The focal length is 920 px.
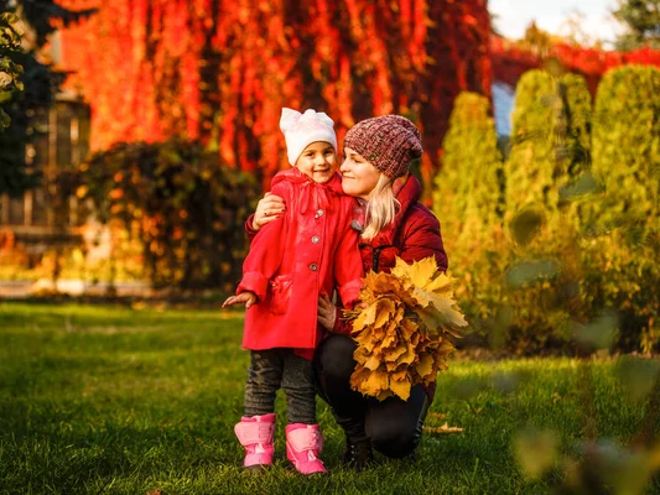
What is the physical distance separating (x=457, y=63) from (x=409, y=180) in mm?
9743

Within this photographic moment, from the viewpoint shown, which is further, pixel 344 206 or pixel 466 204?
pixel 466 204

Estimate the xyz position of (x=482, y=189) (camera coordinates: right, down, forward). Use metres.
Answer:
(1.50, -0.57, 9.05)

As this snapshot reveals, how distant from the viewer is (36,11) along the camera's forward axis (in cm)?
924

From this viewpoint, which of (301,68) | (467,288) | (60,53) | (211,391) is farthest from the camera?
(60,53)

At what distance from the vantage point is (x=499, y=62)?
755 inches

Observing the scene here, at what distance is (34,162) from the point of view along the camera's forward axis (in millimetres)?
10629

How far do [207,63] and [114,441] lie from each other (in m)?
8.89

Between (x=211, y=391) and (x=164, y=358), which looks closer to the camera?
(x=211, y=391)

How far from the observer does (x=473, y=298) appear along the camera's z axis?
631 centimetres

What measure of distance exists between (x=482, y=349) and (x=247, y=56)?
6.44m

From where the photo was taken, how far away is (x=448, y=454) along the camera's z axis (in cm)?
351

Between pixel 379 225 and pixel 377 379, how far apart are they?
0.54 metres

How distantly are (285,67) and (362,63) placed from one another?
101cm

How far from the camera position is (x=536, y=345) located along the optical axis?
20.9 feet

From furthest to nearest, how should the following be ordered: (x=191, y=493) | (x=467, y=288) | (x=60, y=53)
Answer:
(x=60, y=53)
(x=467, y=288)
(x=191, y=493)

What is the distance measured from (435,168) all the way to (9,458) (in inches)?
377

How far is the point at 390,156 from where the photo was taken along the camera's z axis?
3.18 meters

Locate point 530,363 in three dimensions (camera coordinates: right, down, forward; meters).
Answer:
(1.16, 0.67, 5.35)

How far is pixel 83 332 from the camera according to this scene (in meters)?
8.24

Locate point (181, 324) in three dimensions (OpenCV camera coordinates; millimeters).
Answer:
(-1423, 741, 8841)

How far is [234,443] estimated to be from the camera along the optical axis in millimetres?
3837

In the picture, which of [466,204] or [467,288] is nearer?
[467,288]
